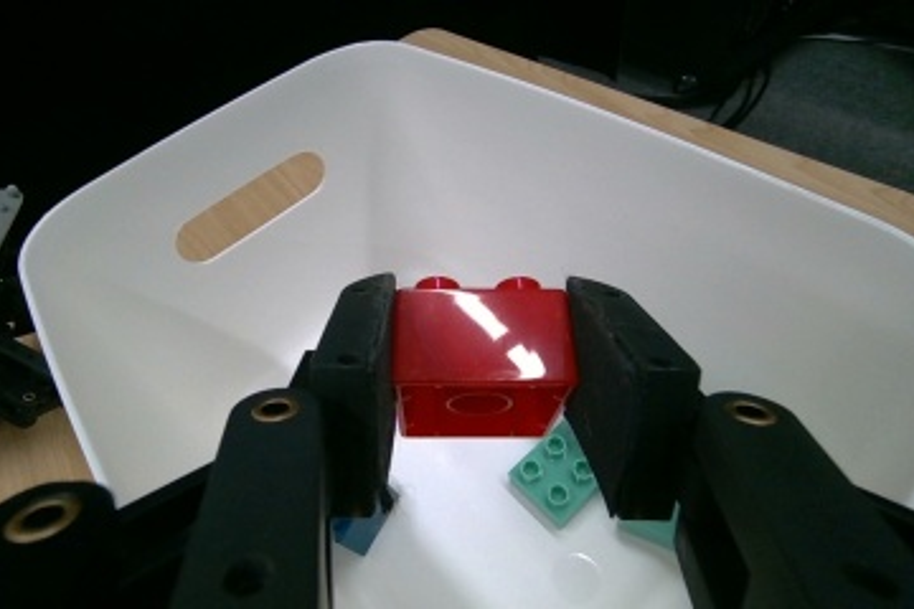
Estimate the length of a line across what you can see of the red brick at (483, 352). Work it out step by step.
Actual size ≈ 3.0 cm
Endpoints: (483, 290), (483, 435)
Apparent size = 435 - 290 = 145 px
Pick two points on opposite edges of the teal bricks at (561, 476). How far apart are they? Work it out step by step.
Actual size ≈ 3.3 cm
Endpoints: (533, 448), (587, 502)
Apparent size = √((587 - 533)² + (502 - 448)²) = 76 px
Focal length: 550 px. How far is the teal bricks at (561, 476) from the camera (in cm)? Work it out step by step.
Distance = focal length × actual size / apparent size = 550 × 3.3 / 76 = 23.9 cm
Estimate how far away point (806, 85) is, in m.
1.422
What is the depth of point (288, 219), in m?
0.287
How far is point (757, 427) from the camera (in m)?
0.067
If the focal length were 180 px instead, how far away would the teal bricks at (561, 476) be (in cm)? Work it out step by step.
Distance = focal length × actual size / apparent size = 180 × 3.3 / 76 = 7.8 cm
